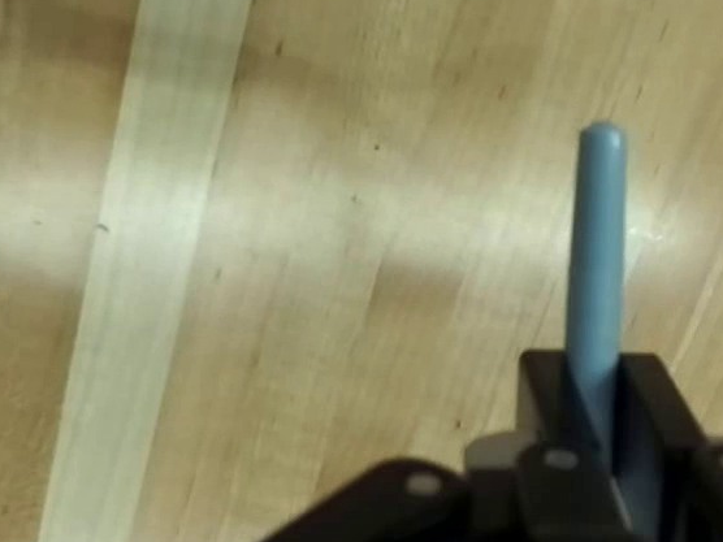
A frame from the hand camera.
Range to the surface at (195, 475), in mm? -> Approximately 299 millimetres
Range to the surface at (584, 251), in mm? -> Approximately 162 millimetres
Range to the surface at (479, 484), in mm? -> Approximately 127 millimetres
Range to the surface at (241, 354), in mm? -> Approximately 287 millimetres
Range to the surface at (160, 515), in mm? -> Approximately 302 millimetres
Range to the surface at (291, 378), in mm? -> Approximately 293 millimetres
